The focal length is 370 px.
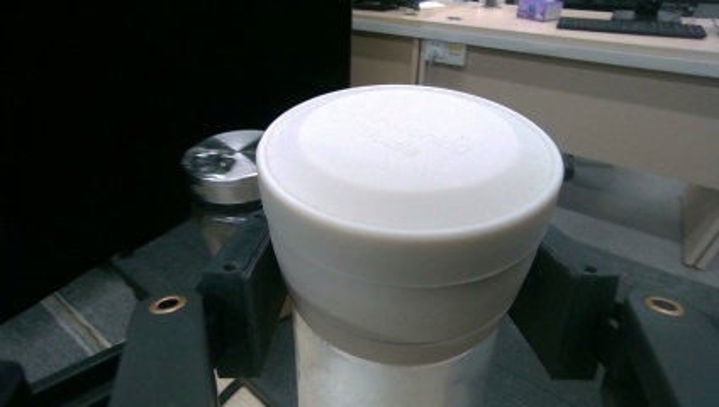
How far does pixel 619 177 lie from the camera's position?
201.6 centimetres

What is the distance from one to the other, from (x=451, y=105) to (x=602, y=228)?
6.338ft

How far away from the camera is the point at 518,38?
1.367 m

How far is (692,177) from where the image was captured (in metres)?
1.274

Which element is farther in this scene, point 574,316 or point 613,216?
point 613,216

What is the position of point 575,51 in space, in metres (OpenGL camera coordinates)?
(0.760, 0.532, -1.283)

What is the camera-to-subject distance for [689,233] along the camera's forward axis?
1575 millimetres

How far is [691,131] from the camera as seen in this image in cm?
121.7

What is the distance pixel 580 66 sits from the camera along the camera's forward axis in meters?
1.305

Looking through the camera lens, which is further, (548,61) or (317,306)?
(548,61)

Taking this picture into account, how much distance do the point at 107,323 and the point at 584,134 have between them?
1.836 metres

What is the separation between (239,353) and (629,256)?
1.866 m

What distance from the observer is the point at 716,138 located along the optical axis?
1.193 metres

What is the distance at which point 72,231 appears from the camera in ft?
3.650

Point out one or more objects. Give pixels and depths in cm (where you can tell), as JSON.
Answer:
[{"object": "silver-lidded jar", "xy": [222, 173], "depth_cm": 16.6}, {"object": "white-lidded jar", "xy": [409, 229]}]

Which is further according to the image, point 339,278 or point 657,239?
point 657,239

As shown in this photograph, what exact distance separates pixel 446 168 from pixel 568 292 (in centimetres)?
3.5

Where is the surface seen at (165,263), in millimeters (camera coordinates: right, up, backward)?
(-138, -43, -262)
